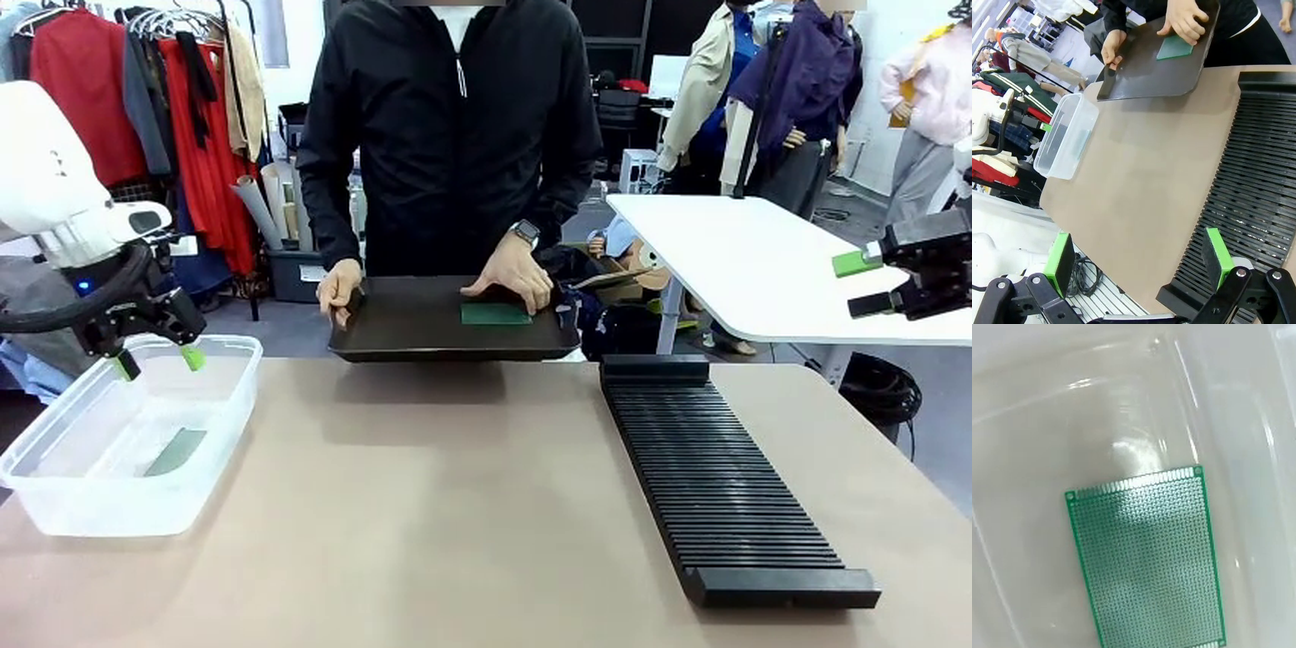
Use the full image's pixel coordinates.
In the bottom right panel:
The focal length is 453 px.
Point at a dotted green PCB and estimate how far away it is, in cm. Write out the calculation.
Position in the image: (1145, 571)
Opposite edges: (1085, 584), (1215, 555)
Apparent span = √((1215 - 1085)² + (584 - 555)²) = 133 px
Physical span ≈ 8.1 cm
Depth = focal length × physical span / apparent span = 453 × 8.1 / 133 = 27.6 cm
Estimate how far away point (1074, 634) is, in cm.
27.8
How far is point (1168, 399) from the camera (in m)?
0.249
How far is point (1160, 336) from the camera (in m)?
0.238
